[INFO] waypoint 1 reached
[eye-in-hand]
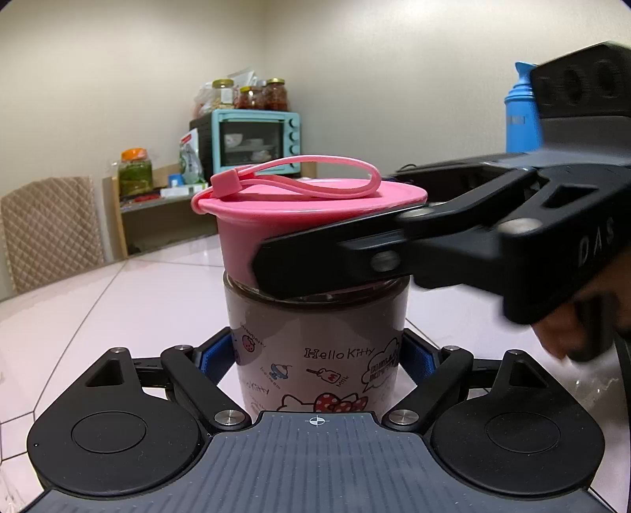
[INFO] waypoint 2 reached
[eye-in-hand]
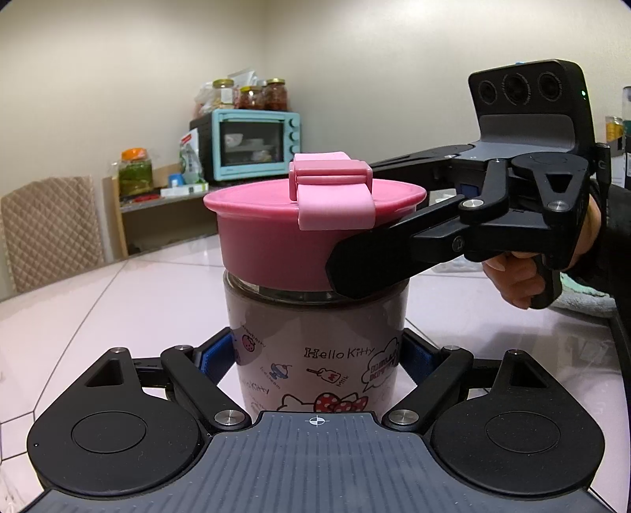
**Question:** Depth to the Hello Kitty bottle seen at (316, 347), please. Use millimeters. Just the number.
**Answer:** 94

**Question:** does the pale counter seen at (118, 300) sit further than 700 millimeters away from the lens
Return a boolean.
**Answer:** False

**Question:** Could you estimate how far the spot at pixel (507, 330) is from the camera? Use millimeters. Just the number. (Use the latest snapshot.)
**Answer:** 249

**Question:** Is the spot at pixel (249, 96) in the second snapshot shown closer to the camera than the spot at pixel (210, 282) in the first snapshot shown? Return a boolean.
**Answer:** False

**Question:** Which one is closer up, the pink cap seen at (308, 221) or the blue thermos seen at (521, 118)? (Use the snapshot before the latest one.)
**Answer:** pink cap

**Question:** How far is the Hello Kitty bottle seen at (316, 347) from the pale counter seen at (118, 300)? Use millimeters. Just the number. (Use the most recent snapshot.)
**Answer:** 339

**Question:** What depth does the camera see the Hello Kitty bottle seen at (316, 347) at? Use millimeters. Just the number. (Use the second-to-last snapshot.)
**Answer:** 90

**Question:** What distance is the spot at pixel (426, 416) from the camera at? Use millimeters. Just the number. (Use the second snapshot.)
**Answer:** 61

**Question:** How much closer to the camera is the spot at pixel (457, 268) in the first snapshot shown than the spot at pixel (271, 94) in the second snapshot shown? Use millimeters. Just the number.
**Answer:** 1117

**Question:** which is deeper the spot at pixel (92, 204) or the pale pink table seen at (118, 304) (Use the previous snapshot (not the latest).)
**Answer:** spot at pixel (92, 204)

